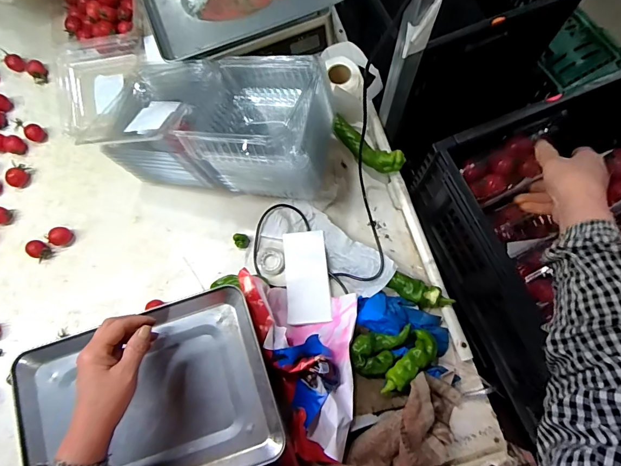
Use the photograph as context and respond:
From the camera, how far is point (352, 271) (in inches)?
24.59

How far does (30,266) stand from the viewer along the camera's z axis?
741 mm

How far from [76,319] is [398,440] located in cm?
60.8

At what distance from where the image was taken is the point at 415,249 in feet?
2.100

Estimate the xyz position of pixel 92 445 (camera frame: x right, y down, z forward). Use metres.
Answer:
(-0.248, 0.243, 0.419)

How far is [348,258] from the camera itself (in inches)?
24.39

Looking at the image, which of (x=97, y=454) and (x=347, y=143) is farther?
(x=347, y=143)

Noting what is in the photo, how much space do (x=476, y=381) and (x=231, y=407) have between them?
1.241 ft

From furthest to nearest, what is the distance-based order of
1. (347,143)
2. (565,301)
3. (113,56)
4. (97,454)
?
(113,56) → (347,143) → (97,454) → (565,301)

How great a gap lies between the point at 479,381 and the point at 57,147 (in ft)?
2.972

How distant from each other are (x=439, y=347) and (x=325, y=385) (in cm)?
19.9

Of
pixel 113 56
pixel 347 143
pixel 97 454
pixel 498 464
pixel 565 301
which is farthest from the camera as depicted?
pixel 113 56

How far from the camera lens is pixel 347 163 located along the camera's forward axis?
0.707m

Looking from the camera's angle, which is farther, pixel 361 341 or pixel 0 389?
pixel 0 389

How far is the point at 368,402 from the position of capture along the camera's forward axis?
1.872ft

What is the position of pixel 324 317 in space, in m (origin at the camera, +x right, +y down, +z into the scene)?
(0.024, 0.139, 0.611)

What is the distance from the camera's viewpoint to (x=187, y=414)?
1.736 ft

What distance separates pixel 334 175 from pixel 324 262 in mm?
166

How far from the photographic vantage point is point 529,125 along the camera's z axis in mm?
578

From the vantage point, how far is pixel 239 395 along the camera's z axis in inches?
20.50

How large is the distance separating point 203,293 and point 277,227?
0.598 ft

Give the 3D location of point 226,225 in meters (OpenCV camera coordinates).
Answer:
(-0.152, -0.012, 0.695)

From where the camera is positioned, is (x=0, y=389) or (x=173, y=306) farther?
(x=0, y=389)
